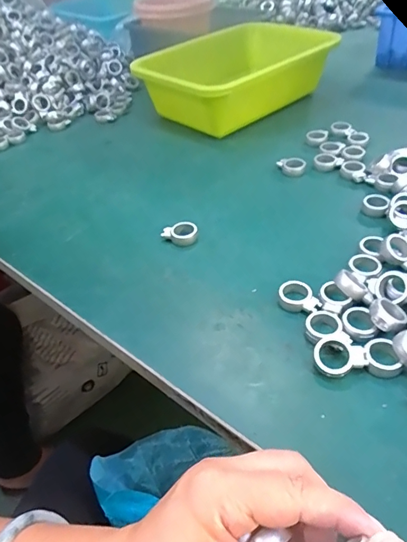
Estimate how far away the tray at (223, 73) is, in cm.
61.3
